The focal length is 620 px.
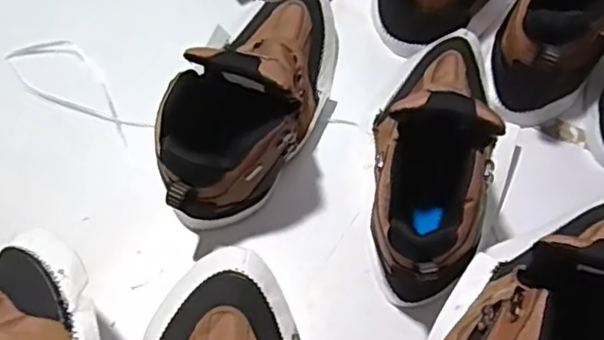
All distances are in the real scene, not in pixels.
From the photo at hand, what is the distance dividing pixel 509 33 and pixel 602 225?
0.227m

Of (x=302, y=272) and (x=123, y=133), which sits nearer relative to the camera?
(x=302, y=272)

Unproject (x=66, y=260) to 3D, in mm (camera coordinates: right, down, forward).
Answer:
(-178, 69, 466)

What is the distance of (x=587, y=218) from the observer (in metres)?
0.541

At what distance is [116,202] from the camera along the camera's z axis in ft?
2.107

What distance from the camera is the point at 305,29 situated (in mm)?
657

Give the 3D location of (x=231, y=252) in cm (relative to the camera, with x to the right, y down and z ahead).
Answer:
(-6.4, 7.5, 55.6)

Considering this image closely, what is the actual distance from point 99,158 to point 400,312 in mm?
349

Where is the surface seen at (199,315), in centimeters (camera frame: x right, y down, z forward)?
(-8.9, 12.6, 52.7)

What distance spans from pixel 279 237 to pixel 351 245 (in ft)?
0.240

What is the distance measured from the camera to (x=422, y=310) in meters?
0.587

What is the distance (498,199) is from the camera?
636 millimetres

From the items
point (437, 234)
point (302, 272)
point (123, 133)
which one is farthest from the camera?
point (123, 133)

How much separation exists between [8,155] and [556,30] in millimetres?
558

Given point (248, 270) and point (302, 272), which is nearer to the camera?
point (248, 270)

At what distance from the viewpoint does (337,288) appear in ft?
1.992

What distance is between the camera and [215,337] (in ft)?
1.675

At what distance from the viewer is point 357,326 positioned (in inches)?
23.21

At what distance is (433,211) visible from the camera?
1.912 ft

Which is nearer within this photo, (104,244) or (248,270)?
(248,270)

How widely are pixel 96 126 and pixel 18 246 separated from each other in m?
0.218

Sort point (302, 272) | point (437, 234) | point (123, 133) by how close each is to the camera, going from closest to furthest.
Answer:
point (437, 234), point (302, 272), point (123, 133)

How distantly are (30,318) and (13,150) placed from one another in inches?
11.11
